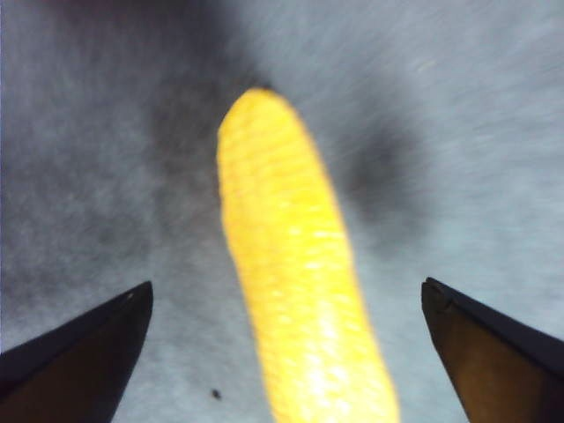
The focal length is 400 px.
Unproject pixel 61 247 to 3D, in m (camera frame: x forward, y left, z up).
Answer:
(0.149, 0.084, -0.013)

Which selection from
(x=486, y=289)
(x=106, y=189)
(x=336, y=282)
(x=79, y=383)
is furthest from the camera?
(x=486, y=289)

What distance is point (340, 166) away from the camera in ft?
0.540

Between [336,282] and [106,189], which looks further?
[106,189]

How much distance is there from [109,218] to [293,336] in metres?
0.082

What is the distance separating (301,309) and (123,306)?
51 mm

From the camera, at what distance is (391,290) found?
0.563ft

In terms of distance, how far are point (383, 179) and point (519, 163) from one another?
63 millimetres

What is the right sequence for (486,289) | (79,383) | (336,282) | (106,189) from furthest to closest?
(486,289) → (106,189) → (336,282) → (79,383)

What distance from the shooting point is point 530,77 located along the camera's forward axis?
6.93 inches

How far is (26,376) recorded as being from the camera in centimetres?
7.7

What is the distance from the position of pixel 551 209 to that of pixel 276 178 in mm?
135

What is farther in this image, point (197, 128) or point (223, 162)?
point (197, 128)

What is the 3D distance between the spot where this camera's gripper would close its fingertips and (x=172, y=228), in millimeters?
54

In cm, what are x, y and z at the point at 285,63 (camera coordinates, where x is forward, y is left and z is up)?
(15.9, 0.1, 5.9)

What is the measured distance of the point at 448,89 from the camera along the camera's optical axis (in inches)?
6.70

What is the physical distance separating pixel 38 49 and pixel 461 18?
0.546 ft

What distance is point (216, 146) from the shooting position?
0.156m

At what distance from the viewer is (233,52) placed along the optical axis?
15.5 centimetres

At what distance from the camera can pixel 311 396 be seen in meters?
0.126

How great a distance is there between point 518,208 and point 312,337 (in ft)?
0.384

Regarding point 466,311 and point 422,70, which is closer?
point 466,311

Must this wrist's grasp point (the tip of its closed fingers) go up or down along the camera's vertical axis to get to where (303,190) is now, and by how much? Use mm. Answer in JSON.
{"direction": "up", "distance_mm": 34}

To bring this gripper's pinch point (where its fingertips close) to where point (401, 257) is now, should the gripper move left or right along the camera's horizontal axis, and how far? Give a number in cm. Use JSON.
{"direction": "right", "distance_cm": 4.8}

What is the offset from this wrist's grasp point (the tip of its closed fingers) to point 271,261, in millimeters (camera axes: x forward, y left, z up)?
(-8, 5, 12)

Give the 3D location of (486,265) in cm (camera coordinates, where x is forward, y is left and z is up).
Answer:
(17.8, -8.7, -2.4)

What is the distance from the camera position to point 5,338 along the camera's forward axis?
0.148 metres
